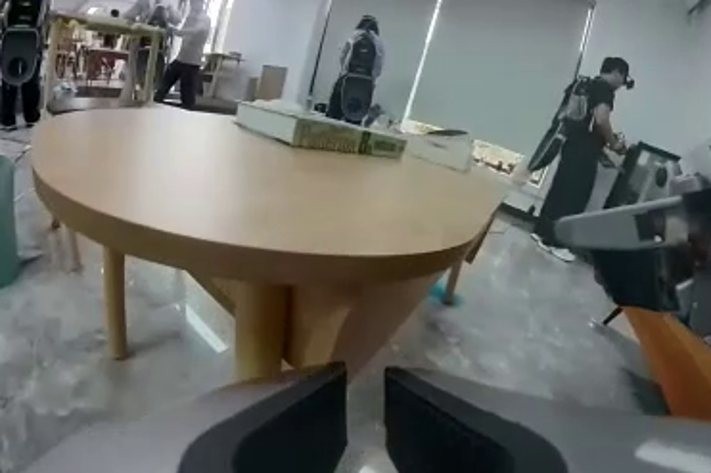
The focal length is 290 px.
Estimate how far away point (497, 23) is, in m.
2.715
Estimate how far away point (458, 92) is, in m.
3.125
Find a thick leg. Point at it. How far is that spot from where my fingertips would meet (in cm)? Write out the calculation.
Where the fingertips would meet: pixel (382, 359), depth ≈ 11.0 cm
Thick leg: pixel (259, 305), depth ≈ 17.5 cm
Ahead = object depth − fingertip depth = 17.5 − 11.0 = 6.5 cm
Right of the fingertips ≈ -7.3 cm
Down from the fingertips ≈ -0.3 cm
Straight-line distance = √(ahead² + right² + down²) = √(6.5² + (-7.3)² + (-0.3)²) = 9.8 cm
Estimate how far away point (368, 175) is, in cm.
29.8
